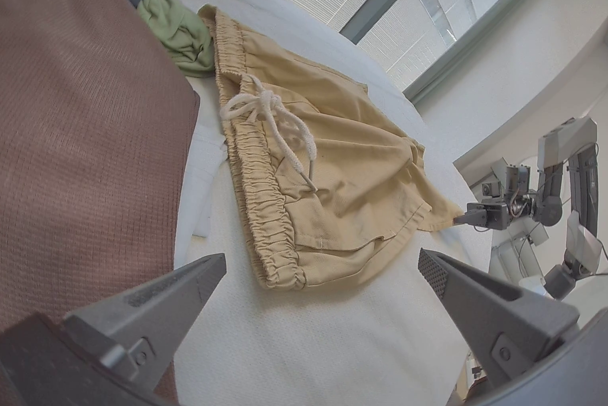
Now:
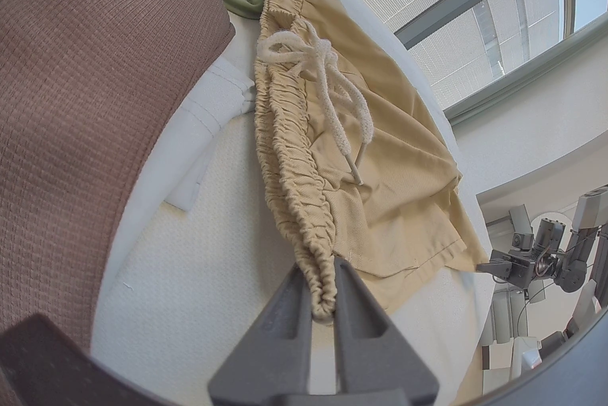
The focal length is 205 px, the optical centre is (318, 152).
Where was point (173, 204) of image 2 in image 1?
[197, 235]
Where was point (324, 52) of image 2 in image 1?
[269, 100]
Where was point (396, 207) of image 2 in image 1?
[357, 196]
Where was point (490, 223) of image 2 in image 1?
[476, 183]
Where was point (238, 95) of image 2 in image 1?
[217, 150]
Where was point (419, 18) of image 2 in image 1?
[363, 9]
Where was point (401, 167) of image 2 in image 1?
[355, 163]
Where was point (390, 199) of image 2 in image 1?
[350, 191]
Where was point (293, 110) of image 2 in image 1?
[255, 151]
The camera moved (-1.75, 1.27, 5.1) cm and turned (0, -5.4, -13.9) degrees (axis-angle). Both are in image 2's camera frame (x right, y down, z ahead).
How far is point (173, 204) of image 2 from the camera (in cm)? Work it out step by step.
In image 1: (197, 235)
Lens distortion: too large to triangulate
Depth ≈ 7.1 cm
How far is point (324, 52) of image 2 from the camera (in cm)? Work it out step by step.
In image 1: (269, 100)
Lens distortion: too large to triangulate
Depth ≈ 11.9 cm
